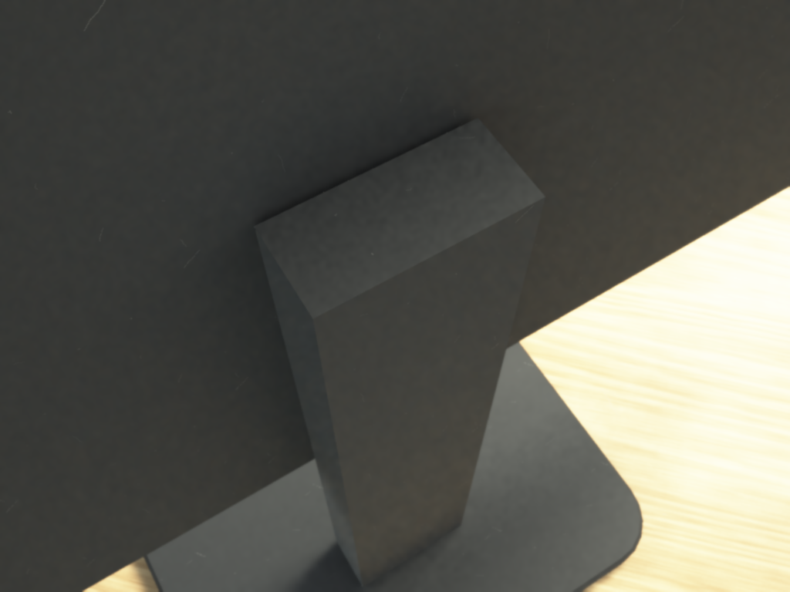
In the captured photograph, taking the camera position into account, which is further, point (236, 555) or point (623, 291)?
point (623, 291)

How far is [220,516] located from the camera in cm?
41.5

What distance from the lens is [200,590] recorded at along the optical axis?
0.398 m

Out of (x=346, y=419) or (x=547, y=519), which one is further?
(x=547, y=519)

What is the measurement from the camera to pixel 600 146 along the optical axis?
0.235 meters

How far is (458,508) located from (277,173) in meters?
0.247

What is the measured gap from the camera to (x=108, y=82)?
12.8 centimetres

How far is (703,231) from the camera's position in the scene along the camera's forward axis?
1.141ft

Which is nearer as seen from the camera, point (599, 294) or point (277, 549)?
point (599, 294)

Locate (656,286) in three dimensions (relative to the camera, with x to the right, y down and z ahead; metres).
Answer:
(0.150, -0.006, 0.489)

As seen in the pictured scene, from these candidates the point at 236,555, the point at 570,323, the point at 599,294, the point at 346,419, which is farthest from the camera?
the point at 570,323

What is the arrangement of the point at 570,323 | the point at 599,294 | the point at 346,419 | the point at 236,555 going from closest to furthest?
the point at 346,419
the point at 599,294
the point at 236,555
the point at 570,323

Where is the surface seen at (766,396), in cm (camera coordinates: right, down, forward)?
(19.9, 5.4, 45.6)

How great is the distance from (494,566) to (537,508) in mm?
36

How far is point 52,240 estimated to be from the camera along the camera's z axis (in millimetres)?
148

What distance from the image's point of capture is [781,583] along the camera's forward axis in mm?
409

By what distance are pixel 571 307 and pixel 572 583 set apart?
0.484 ft

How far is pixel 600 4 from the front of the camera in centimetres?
18.2

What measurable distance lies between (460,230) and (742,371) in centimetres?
34.3

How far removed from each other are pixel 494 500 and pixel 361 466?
0.183m

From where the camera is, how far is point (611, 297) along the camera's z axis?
0.486 m

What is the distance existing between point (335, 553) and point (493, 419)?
0.342ft

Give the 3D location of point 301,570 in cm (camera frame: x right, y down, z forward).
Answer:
(-4.4, 13.0, 40.3)
